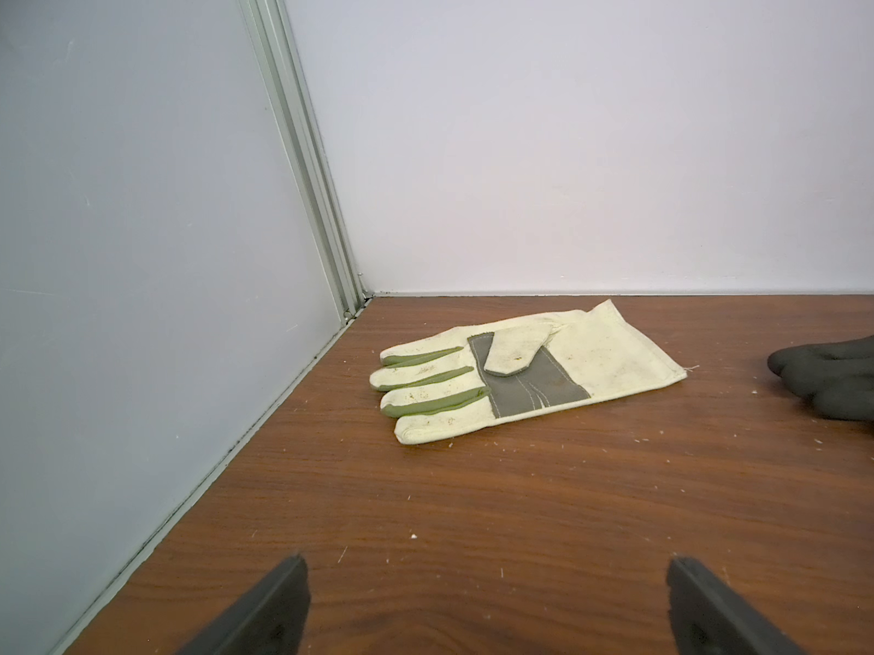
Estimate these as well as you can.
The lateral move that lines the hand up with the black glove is 26.2 centimetres right.
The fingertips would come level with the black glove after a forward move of 15.7 centimetres.
